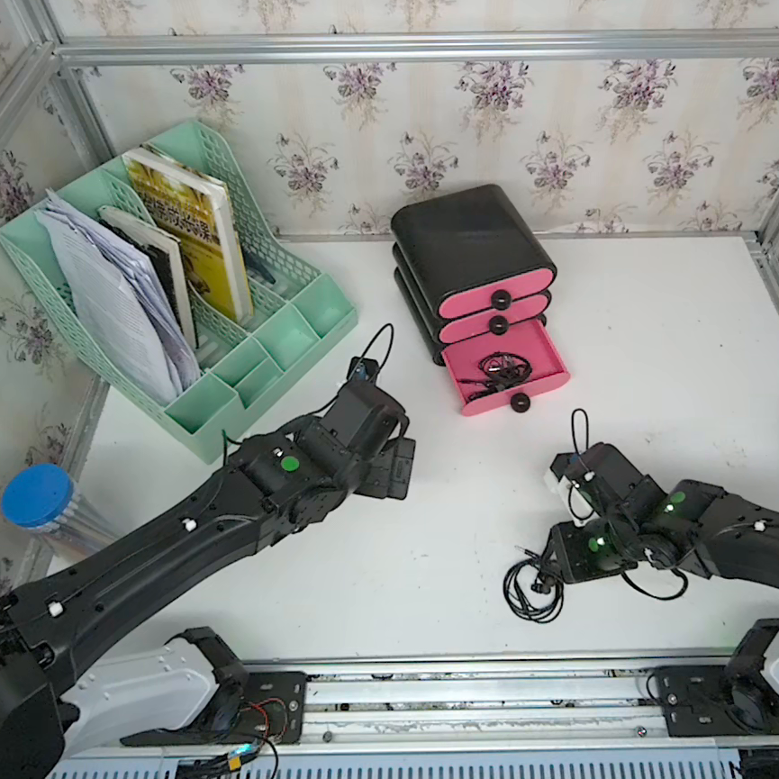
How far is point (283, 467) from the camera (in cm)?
55.7
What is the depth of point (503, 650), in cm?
79.5
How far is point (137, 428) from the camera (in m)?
0.99
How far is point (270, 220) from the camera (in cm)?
123.7
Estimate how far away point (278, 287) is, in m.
1.16
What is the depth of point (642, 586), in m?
0.72
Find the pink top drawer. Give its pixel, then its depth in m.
(464, 304), 0.929 m
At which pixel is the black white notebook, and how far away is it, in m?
(164, 251), 0.918 m
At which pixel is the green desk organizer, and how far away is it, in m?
(175, 277), 0.952 m
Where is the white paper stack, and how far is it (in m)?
(133, 321), 0.862 m
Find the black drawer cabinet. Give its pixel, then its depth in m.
(447, 242), 0.997 m
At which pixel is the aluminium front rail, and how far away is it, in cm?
(549, 744), 73.2 cm
